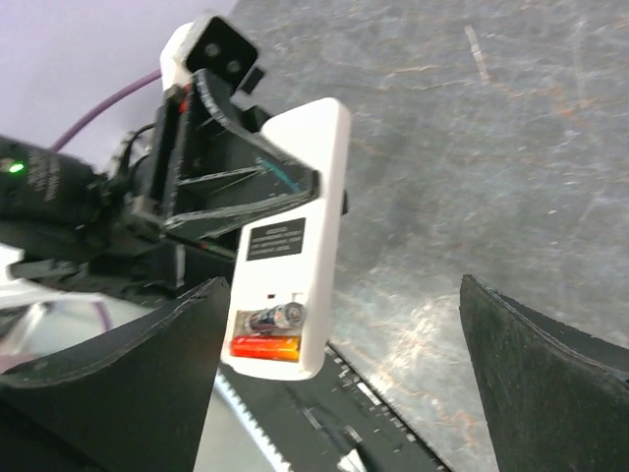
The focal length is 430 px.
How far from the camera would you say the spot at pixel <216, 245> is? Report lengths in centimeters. 24.1 cm
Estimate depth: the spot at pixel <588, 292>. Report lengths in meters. 0.310 m
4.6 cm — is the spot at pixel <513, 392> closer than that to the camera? no
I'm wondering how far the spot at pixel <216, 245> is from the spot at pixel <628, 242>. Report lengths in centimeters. 29.8 cm
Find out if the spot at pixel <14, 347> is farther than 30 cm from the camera yes
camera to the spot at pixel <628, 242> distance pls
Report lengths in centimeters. 30.2 cm
